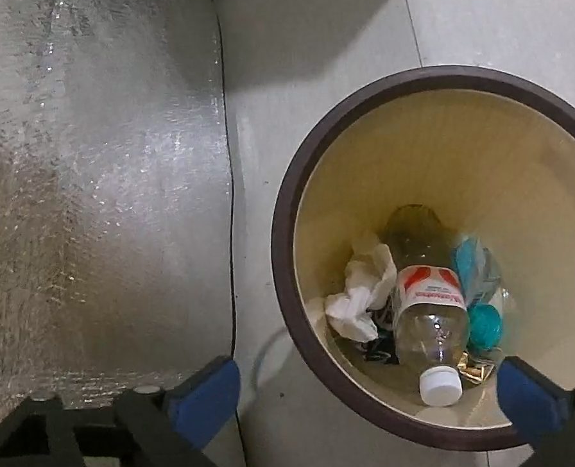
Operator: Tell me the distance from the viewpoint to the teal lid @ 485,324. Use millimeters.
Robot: 428 millimetres
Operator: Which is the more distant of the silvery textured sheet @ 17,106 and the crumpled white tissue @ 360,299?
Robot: the crumpled white tissue
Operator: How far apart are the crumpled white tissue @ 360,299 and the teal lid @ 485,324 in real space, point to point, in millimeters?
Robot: 132 millimetres
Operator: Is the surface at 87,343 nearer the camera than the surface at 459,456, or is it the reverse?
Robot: the surface at 87,343
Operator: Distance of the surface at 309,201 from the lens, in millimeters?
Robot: 317 millimetres
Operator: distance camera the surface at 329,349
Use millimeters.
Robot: 276 millimetres
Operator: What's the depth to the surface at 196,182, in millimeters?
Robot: 468 millimetres
